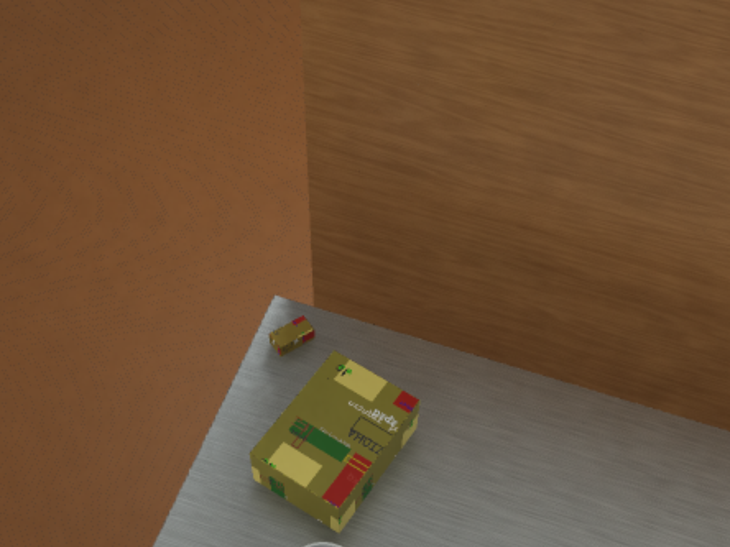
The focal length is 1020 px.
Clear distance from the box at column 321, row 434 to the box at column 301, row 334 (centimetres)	6 centimetres
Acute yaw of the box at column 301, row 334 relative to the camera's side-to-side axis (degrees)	34 degrees
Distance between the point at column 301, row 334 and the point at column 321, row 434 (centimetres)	17 centimetres
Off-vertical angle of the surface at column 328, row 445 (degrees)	90 degrees
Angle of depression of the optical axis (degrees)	53 degrees
